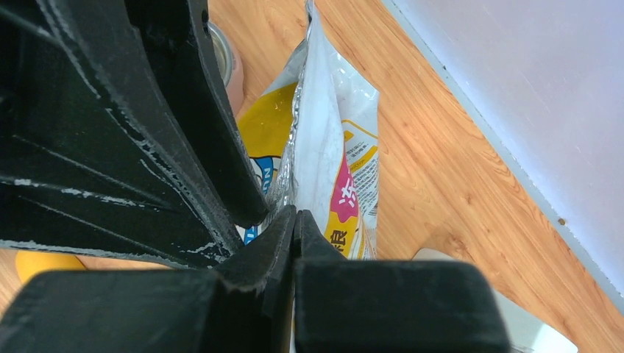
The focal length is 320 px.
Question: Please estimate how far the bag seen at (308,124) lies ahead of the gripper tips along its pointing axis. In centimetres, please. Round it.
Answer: About 4 centimetres.

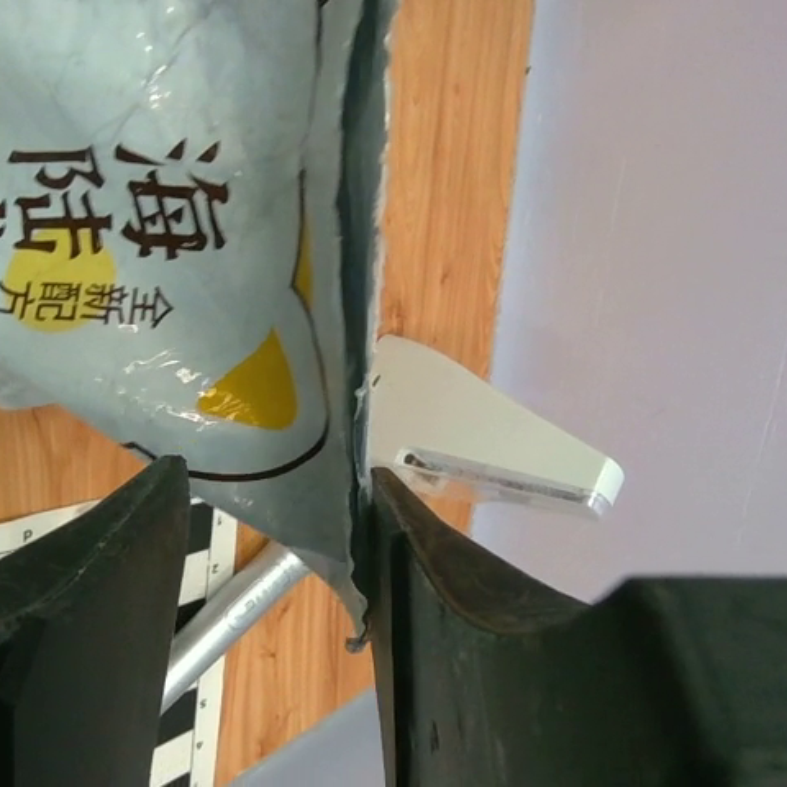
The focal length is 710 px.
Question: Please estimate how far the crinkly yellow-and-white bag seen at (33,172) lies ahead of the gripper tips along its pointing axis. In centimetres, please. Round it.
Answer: About 5 centimetres.

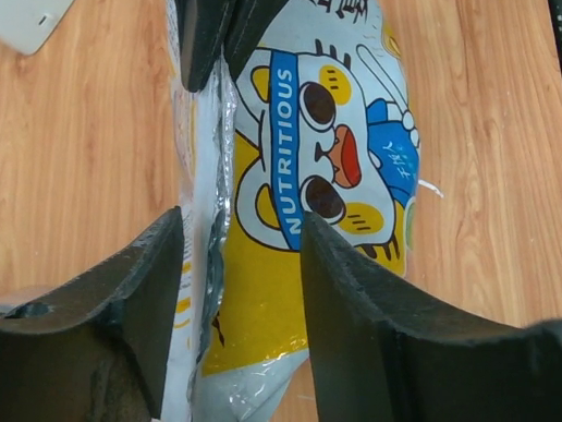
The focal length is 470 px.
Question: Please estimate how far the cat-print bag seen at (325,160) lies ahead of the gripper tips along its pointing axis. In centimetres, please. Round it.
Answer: About 7 centimetres.

